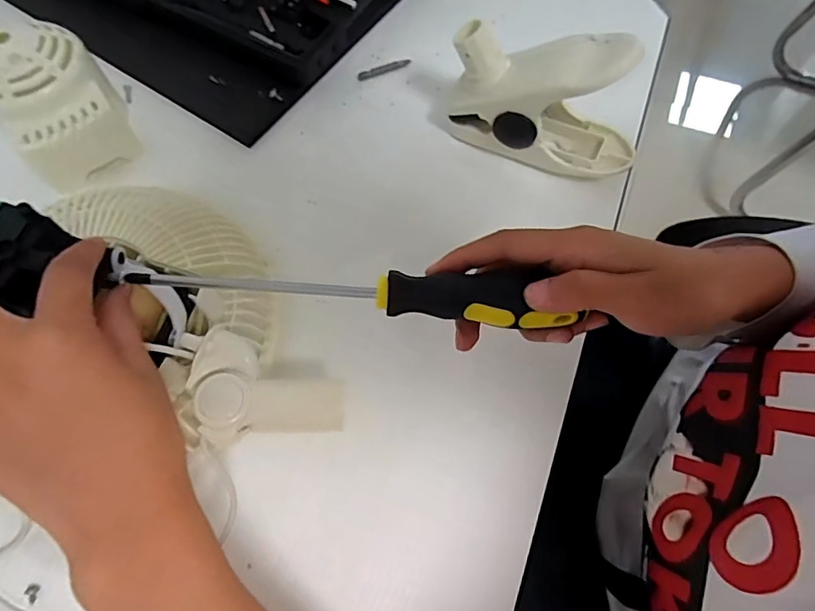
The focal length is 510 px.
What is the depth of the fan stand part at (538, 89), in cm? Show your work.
Endpoints: (454, 38), (643, 57)
Actual size ≈ 13.6 cm
Size in the image = sqrt((643 - 454)^2 + (57 - 38)^2) = 190 px
Depth = focal length * actual size / size in the image = 510 * 13.6 / 190 = 36.5 cm
